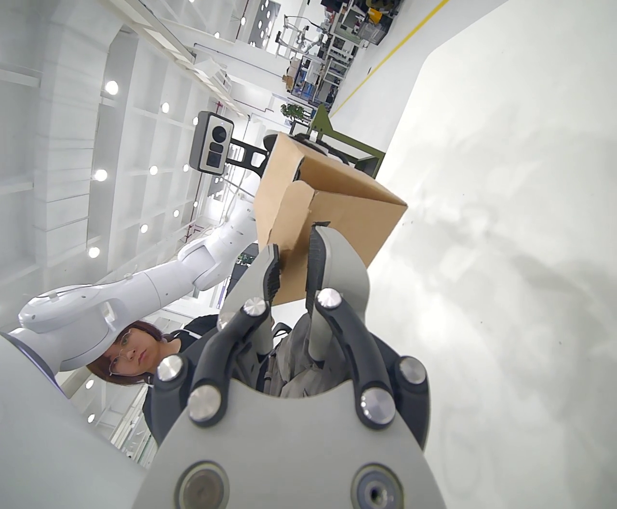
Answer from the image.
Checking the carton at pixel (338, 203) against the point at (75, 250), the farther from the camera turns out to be the point at (75, 250).
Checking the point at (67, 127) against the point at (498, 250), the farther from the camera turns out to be the point at (67, 127).
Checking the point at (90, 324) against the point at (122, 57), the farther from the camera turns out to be the point at (122, 57).
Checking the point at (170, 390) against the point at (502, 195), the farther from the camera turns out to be the point at (502, 195).
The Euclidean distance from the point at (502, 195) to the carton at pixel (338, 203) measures 0.219 m.
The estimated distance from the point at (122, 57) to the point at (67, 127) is 1.491 m.
